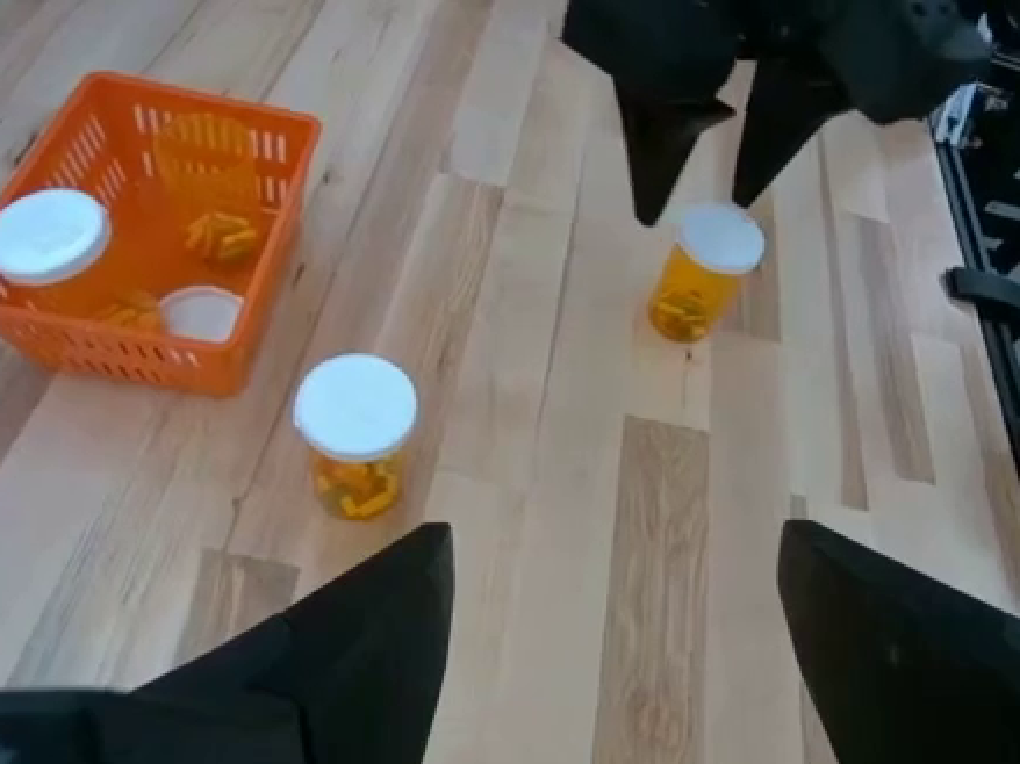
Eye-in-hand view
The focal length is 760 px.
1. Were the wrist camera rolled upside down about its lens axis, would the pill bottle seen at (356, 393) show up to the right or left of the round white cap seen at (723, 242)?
Right
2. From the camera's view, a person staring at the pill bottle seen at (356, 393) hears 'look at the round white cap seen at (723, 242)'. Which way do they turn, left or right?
Right
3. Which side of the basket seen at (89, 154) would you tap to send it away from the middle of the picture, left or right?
Right
